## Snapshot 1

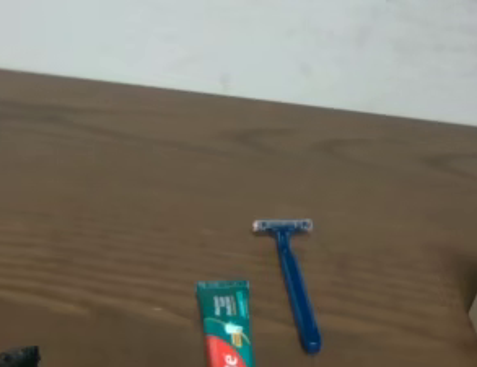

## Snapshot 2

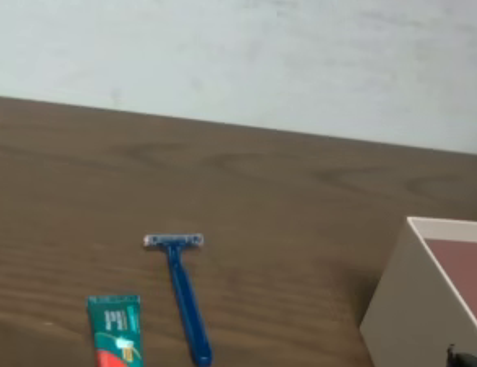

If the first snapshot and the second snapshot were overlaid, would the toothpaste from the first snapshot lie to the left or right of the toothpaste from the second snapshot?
right
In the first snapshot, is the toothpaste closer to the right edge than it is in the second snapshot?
yes
